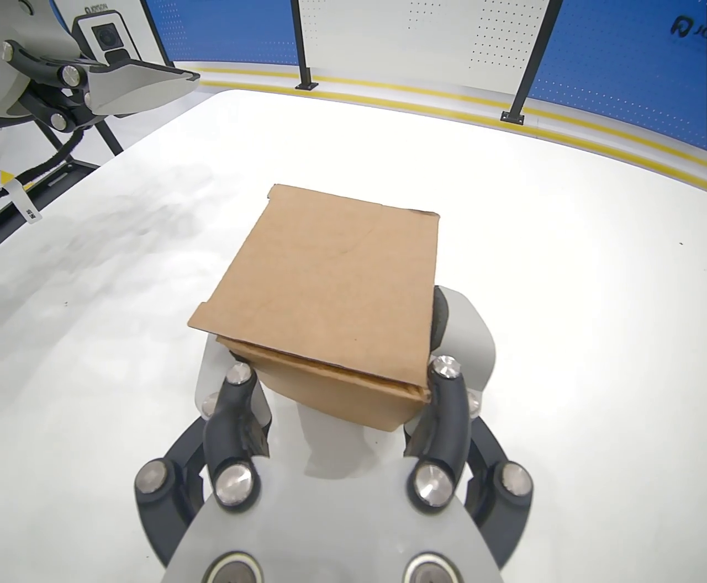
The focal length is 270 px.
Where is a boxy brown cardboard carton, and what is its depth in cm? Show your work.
Pixel: (331, 287)
Endpoints: (217, 286), (430, 325)
Apparent span = √((430 - 217)² + (325 - 286)²) = 217 px
True span ≈ 7.6 cm
Depth = focal length × true span / apparent span = 270 × 7.6 / 217 = 9.5 cm
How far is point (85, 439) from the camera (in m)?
0.16
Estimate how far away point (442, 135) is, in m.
0.35
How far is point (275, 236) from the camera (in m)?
0.11
